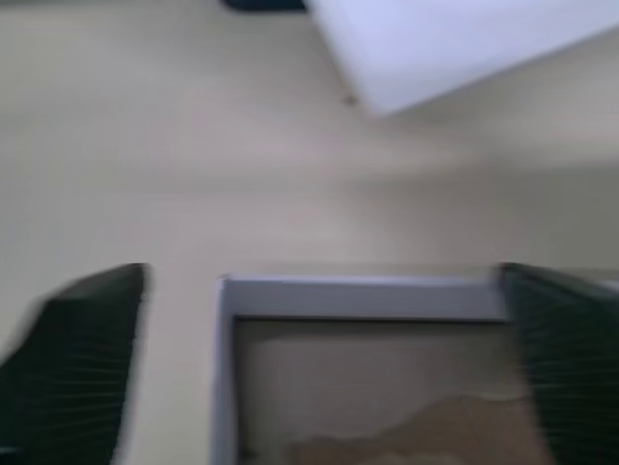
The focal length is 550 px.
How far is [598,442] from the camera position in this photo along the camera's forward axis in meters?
0.07

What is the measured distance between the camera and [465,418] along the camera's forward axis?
14.3 cm

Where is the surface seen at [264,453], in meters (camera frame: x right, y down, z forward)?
(-0.011, 0.053, 0.130)

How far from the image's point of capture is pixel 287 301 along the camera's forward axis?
0.502ft

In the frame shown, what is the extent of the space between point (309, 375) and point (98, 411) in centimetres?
8.2

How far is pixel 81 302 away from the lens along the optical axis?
0.241 ft

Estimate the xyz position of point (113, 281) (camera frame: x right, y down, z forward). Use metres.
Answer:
(-0.032, 0.008, 0.087)

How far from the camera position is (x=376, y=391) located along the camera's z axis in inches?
5.77

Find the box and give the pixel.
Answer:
[394,454]

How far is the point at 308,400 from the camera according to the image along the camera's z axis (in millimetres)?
142

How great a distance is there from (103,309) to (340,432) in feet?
0.27

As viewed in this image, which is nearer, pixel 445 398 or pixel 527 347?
pixel 527 347

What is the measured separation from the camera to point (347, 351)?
0.15 meters

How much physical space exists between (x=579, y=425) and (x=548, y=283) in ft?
0.07

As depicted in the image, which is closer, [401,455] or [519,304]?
[519,304]

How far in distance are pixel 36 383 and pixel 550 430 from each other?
0.07m

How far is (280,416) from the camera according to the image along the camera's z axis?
13.8 centimetres
